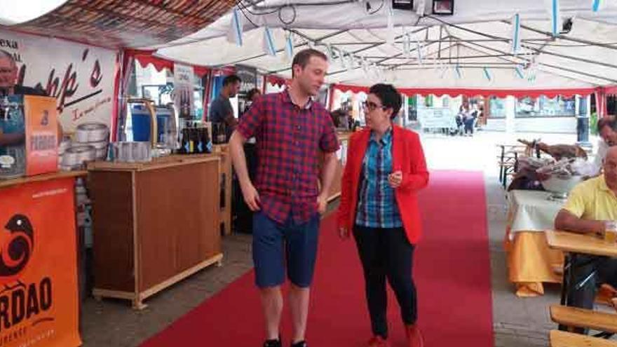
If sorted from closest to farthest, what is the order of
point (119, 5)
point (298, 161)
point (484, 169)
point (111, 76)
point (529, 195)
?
point (298, 161) → point (119, 5) → point (529, 195) → point (111, 76) → point (484, 169)

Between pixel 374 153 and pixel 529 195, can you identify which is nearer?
pixel 374 153

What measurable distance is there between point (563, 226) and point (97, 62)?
13.8 feet

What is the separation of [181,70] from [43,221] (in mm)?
5094

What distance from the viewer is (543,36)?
7.79 meters

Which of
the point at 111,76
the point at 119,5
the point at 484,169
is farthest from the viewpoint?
the point at 484,169

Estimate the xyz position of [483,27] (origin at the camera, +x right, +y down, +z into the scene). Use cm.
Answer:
(259, -216, 835)

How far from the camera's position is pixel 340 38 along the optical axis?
8.98m

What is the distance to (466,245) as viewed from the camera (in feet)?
18.4

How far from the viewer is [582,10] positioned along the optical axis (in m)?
4.61

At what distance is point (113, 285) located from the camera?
12.6ft

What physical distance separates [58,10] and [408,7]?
3103 millimetres

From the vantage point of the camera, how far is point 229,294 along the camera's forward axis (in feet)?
13.4

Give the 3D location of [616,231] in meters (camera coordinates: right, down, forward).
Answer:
(1.46, 0.28, 2.68)

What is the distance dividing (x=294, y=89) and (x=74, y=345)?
72.8 inches

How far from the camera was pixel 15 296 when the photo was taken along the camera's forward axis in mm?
2627

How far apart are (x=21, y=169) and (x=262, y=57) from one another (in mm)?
6255

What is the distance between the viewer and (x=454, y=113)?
27.8 meters

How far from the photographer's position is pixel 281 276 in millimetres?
2676

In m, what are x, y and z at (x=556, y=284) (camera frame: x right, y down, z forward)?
(1.87, 0.84, 4.25)

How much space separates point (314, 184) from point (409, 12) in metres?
3.27

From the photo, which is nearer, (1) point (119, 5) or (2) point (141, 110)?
(1) point (119, 5)

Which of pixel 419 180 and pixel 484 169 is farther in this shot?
pixel 484 169
